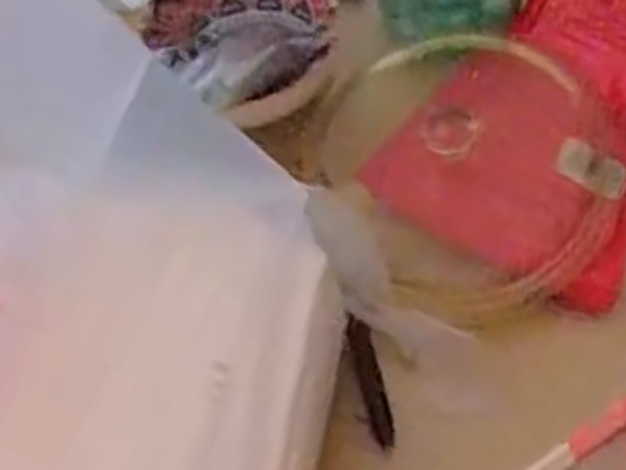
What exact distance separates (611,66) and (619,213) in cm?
8.2

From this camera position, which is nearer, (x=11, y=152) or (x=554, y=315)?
(x=11, y=152)

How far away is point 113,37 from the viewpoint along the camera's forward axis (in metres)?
0.347

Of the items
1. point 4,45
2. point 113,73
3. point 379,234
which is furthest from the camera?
point 379,234

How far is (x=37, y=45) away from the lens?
12.82 inches

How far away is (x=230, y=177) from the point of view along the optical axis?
0.396 metres

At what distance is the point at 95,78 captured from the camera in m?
0.345

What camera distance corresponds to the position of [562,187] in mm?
526

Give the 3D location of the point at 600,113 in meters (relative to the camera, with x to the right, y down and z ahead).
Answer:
(0.152, -0.064, 0.531)

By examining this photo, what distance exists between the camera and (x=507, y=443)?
50.6 centimetres

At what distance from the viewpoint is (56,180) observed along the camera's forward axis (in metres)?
0.341

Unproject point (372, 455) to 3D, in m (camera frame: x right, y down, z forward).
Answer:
(0.029, 0.105, 0.503)

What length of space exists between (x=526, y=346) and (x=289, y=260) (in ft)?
0.498

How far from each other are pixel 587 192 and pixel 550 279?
0.160 ft

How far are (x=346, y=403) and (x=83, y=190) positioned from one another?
202 millimetres

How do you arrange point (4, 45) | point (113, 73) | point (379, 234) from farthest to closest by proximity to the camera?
point (379, 234), point (113, 73), point (4, 45)

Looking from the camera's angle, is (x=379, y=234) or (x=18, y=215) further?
(x=379, y=234)

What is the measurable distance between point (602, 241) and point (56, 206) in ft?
0.933

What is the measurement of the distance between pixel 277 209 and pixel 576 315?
0.183 metres

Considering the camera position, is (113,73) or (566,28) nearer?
(113,73)

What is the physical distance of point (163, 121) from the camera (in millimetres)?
369

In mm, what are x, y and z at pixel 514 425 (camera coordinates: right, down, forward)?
(99, 94, 507)

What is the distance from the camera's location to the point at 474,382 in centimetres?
51.0
